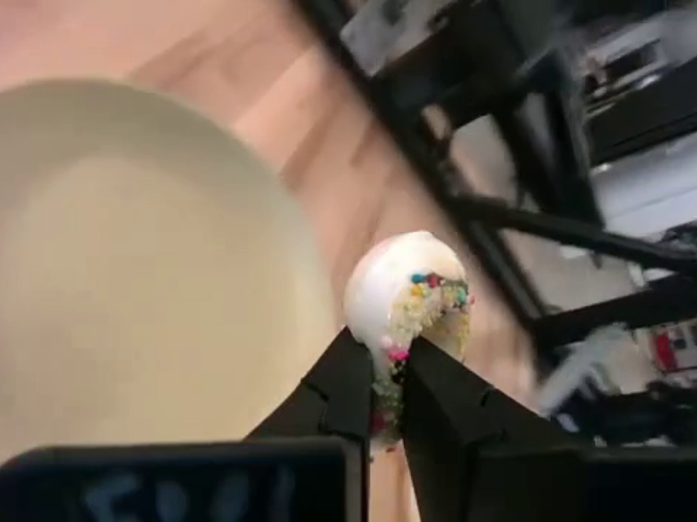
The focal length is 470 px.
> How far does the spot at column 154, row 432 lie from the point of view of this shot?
19 centimeters
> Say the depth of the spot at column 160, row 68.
26 centimeters
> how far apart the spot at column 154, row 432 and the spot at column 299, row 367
9 centimeters
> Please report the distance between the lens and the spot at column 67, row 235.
18 centimeters
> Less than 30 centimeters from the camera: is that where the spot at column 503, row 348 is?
no
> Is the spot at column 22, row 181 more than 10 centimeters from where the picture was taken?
yes
